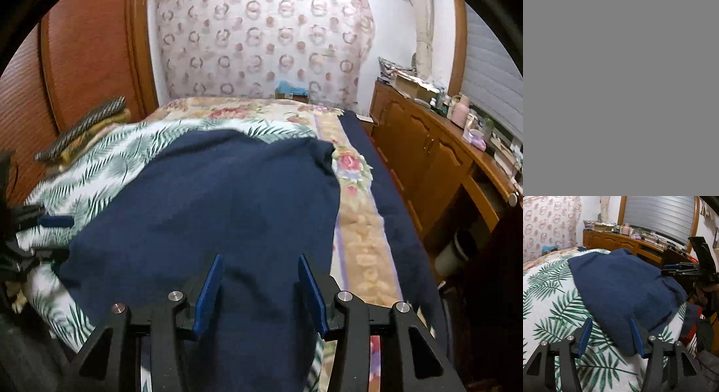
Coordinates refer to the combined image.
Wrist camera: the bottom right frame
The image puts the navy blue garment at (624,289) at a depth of 17.7 cm.
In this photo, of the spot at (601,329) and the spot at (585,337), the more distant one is the spot at (601,329).
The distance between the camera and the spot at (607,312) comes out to 14.3 cm.
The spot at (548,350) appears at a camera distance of 4.9 cm.
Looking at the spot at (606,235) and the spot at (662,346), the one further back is the spot at (606,235).
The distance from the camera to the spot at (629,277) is 21.0 cm.
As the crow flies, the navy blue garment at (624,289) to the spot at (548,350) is 15.4 cm.
